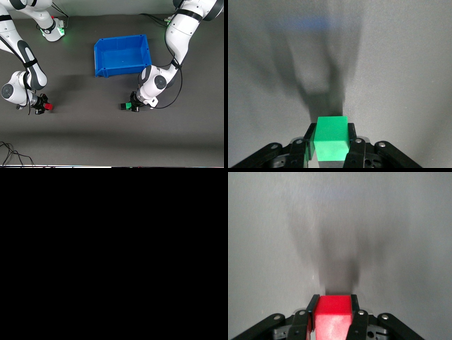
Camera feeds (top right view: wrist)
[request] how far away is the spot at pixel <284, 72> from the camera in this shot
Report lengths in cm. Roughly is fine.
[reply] 14 cm
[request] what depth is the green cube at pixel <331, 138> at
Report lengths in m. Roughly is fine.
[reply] 0.13 m
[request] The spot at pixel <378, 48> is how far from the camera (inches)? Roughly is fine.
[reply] 6 in
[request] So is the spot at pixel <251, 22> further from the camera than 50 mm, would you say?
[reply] yes
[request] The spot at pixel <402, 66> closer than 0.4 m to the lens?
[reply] yes
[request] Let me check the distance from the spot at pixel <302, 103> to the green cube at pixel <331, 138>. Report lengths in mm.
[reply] 58 mm
